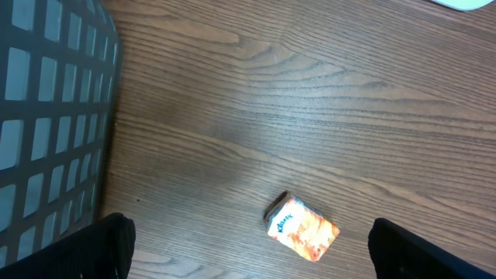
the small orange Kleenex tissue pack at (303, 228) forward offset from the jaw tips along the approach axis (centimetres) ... 15
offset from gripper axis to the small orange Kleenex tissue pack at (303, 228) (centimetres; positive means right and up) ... 6, -15
